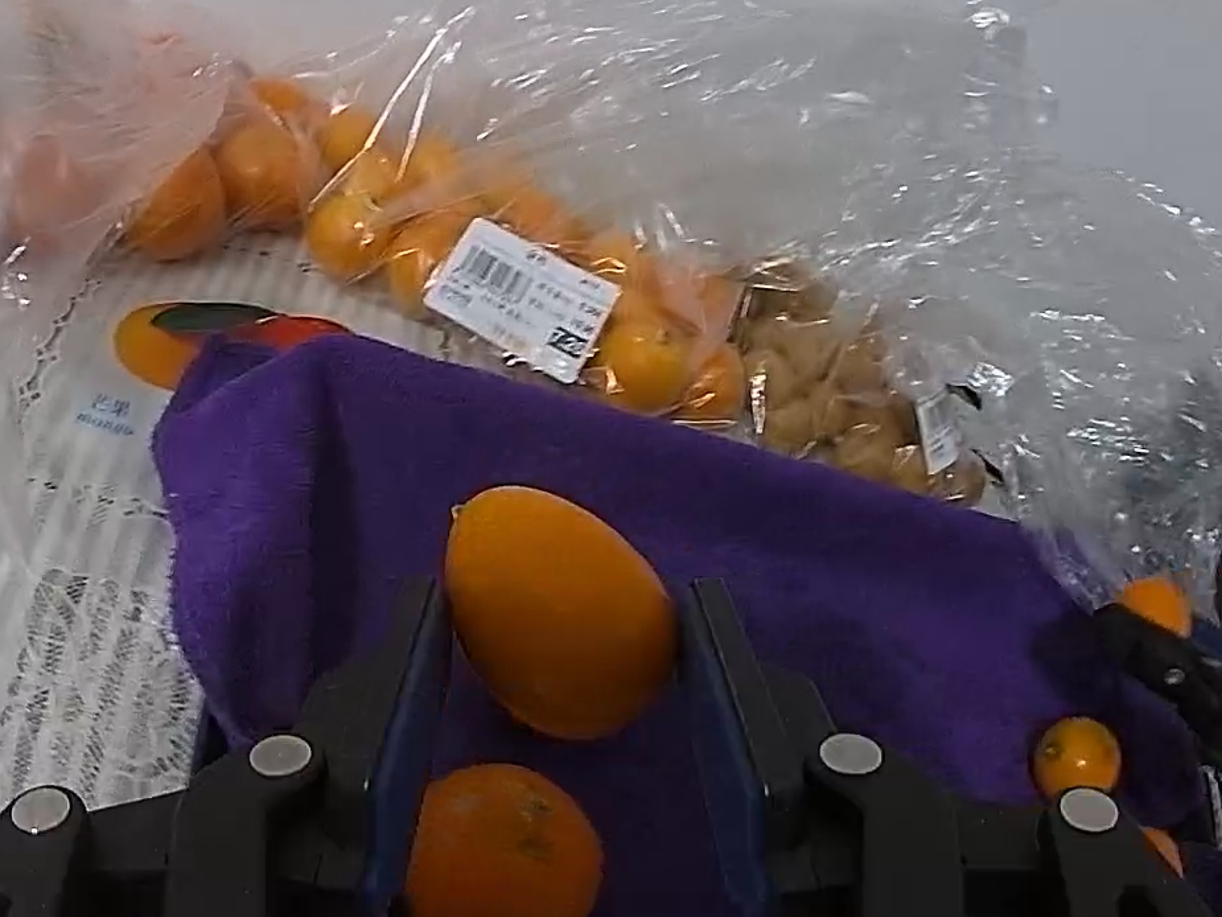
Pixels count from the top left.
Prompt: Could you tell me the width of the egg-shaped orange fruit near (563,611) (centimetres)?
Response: 3.0 centimetres

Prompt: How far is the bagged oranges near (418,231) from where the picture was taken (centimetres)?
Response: 27.2 centimetres

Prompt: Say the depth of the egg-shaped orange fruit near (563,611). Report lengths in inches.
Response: 4.4 inches

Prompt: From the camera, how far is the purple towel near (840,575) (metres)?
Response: 0.256 metres

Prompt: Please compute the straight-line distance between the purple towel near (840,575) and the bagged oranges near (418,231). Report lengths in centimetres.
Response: 18.5 centimetres

